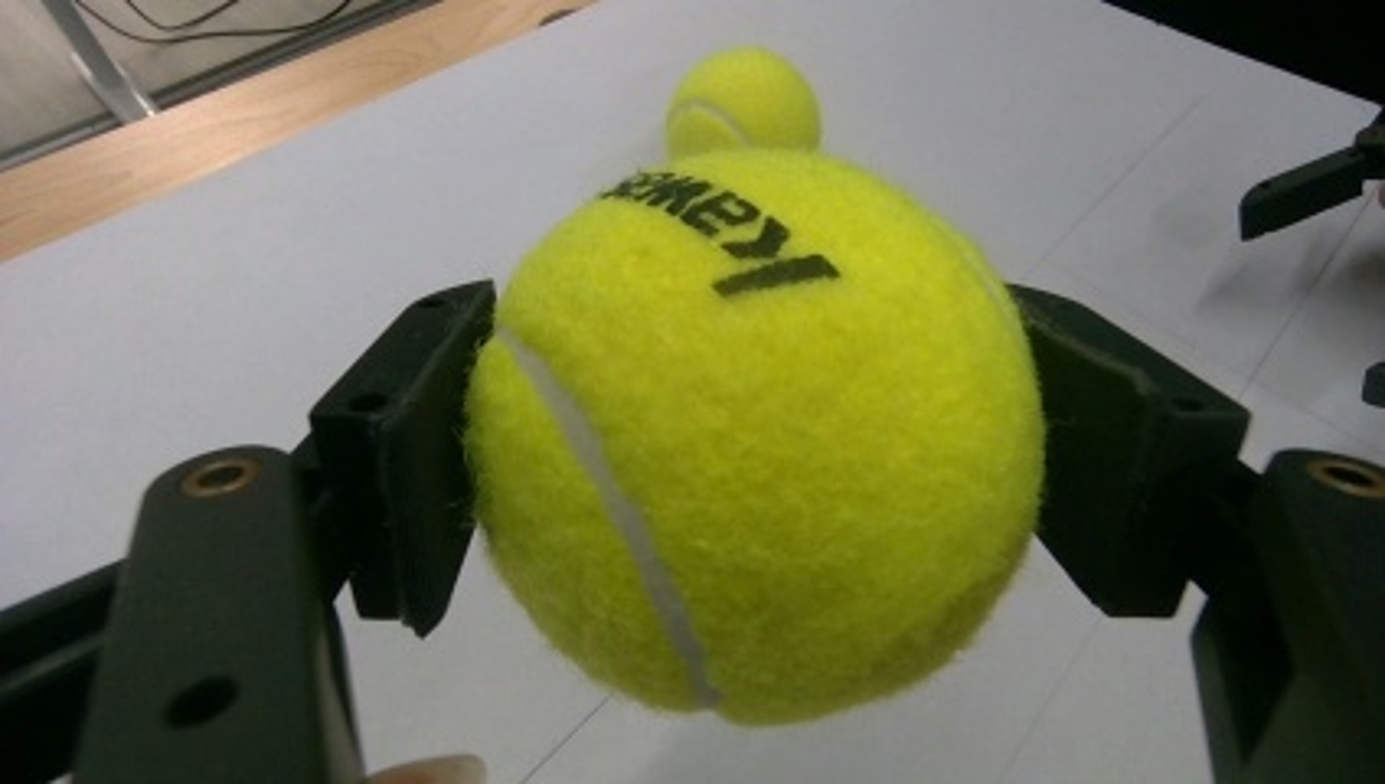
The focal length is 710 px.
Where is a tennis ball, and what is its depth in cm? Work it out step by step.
Pixel: (743, 106)
Edges: (671, 105), (814, 95)
Apparent span = sqrt((814 - 671)^2 + (105 - 95)^2) = 143 px
Actual span: about 5.8 cm
Distance from the camera = focal length * actual span / apparent span = 710 * 5.8 / 143 = 28.8 cm
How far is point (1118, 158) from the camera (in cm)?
36.1
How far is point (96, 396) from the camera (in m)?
0.255
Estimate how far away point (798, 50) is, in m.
0.408
